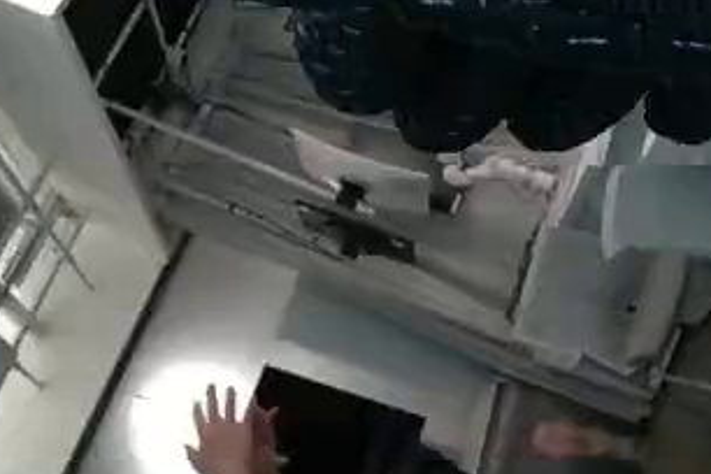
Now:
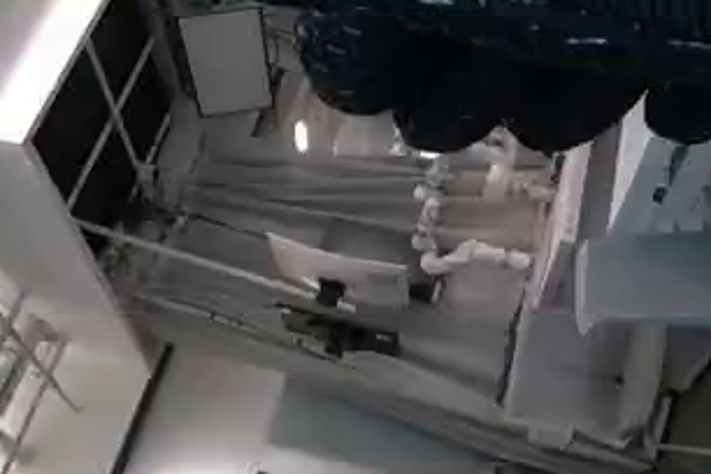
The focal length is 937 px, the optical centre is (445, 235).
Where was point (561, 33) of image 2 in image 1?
on the gripper
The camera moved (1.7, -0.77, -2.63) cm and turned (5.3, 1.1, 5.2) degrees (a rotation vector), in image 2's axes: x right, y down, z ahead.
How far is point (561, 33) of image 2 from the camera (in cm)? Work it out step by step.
In image 1: it moves with the camera, so can't triangulate
Estimated depth ≈ 9.1 cm
